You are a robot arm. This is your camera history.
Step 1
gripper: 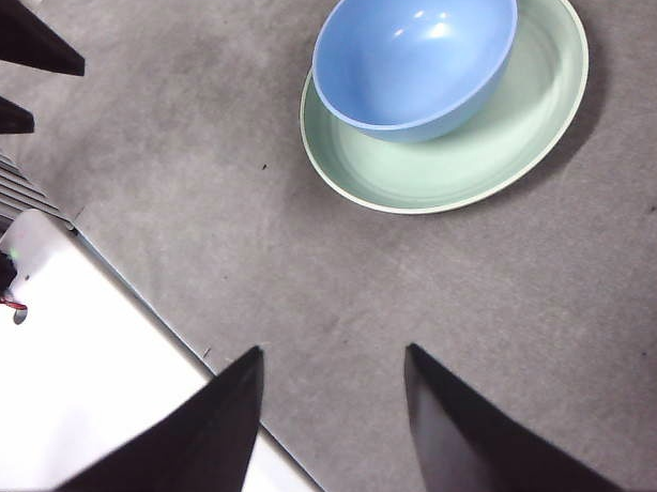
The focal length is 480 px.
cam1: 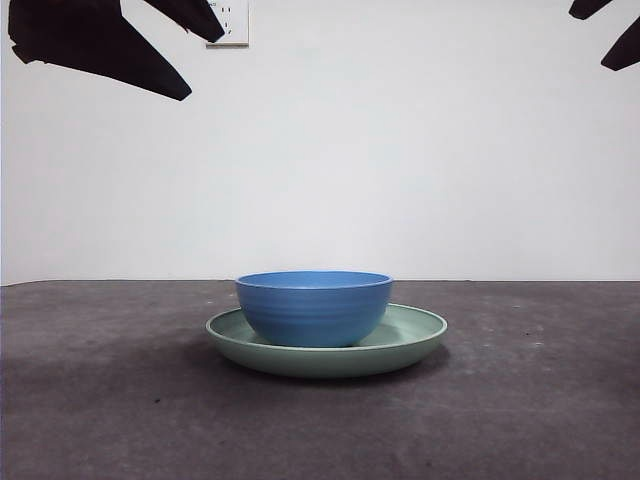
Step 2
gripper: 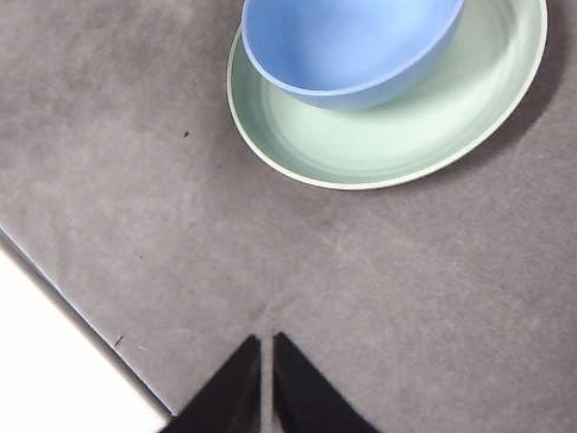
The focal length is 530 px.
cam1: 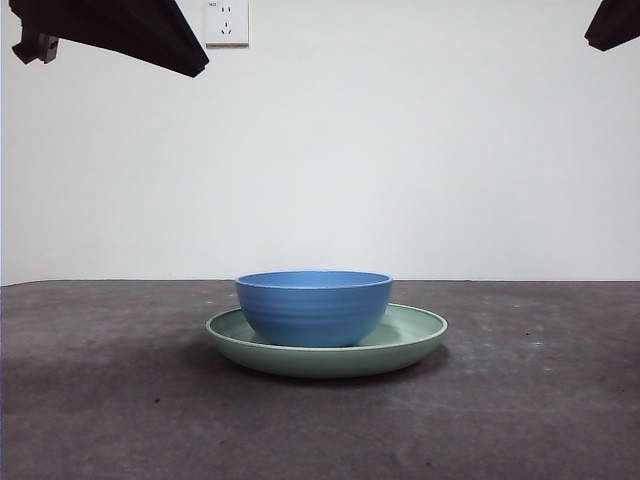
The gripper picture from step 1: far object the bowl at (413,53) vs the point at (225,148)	the point at (225,148)
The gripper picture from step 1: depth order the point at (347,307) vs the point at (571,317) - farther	the point at (347,307)
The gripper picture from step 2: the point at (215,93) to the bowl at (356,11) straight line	12 cm
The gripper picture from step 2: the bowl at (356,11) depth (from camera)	37 cm
